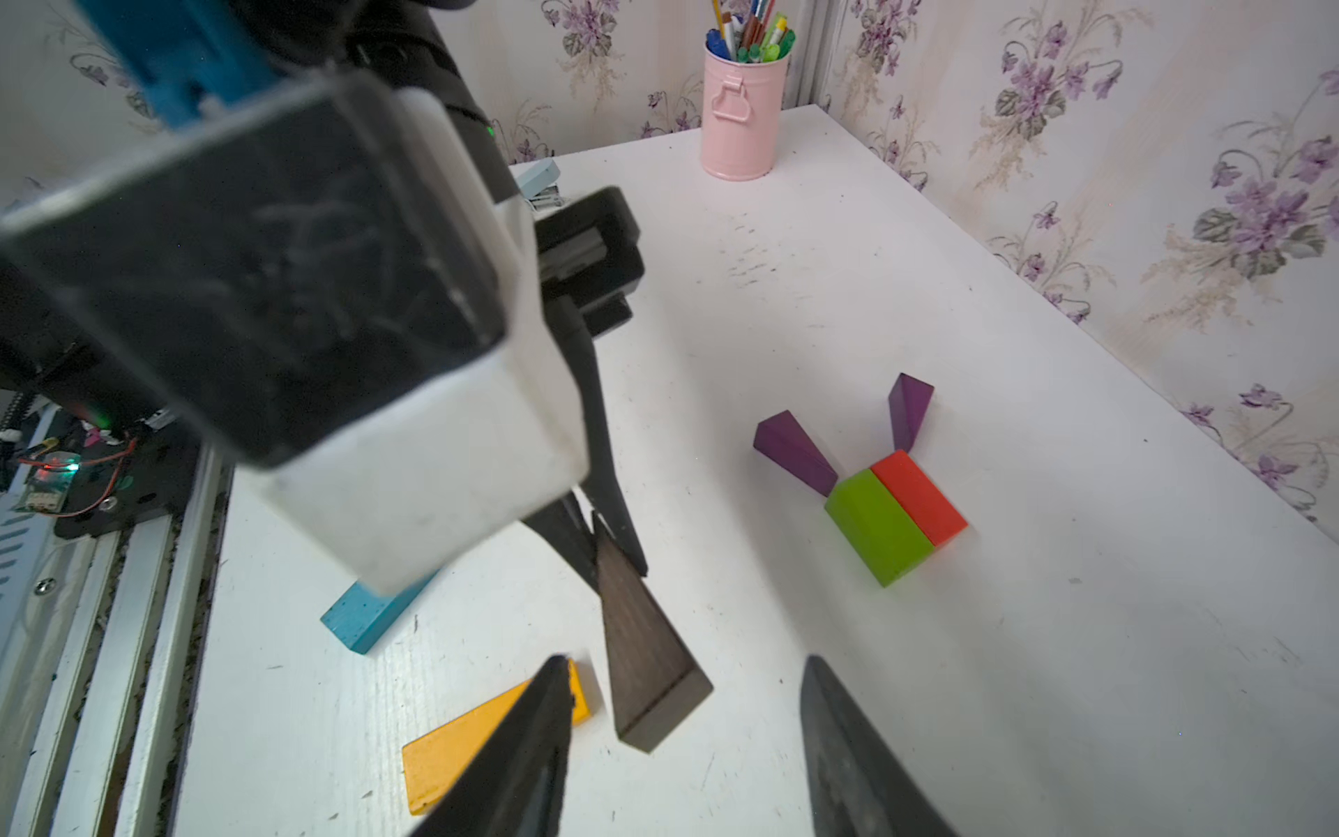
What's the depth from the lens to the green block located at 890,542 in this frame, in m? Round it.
Approximately 0.29 m.
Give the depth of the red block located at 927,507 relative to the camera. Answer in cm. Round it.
Approximately 30 cm.
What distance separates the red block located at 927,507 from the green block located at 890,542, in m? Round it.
Approximately 0.04 m.
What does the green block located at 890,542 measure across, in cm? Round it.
Approximately 4 cm.
